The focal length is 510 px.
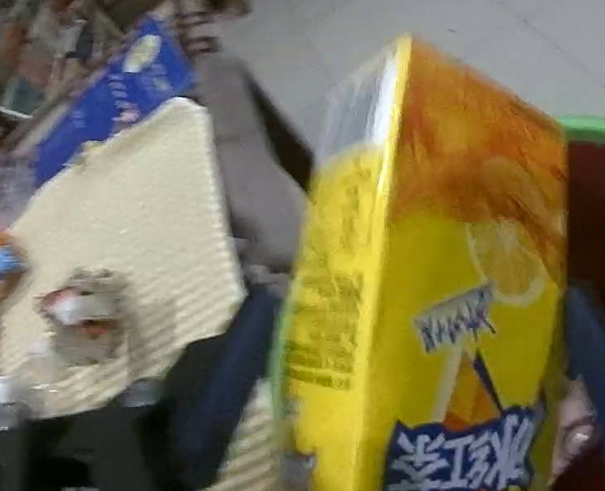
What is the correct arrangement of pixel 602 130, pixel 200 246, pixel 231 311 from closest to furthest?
pixel 602 130 < pixel 231 311 < pixel 200 246

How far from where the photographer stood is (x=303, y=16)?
1803 mm

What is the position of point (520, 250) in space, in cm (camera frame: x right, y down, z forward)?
(4.7, 0.2, 10.3)

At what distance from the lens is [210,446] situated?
0.279ft

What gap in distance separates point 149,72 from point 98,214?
18.6cm

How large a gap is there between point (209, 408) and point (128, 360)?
0.33 meters

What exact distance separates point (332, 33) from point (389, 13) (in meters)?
0.21

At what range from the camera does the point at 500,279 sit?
3.91 inches

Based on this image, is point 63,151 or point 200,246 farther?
point 63,151

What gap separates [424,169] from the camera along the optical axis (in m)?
0.10

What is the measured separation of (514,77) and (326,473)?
1353 millimetres

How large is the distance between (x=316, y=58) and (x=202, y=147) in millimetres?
1317

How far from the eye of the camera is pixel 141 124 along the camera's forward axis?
1.668 ft

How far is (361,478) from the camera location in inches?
3.21

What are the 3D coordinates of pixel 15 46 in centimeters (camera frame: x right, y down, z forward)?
(-93.9, -55.3, 132.6)

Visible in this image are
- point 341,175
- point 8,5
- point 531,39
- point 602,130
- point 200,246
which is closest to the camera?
point 341,175

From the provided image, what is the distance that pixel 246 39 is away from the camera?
6.277 ft

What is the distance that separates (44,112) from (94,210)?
344 mm

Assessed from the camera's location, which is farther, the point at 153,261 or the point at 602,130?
the point at 153,261

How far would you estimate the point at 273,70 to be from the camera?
172.5 cm

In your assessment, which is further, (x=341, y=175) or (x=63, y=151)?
(x=63, y=151)

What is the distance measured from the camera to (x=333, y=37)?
165.5 centimetres

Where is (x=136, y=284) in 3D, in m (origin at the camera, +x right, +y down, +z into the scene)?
(-0.142, 0.036, 0.416)
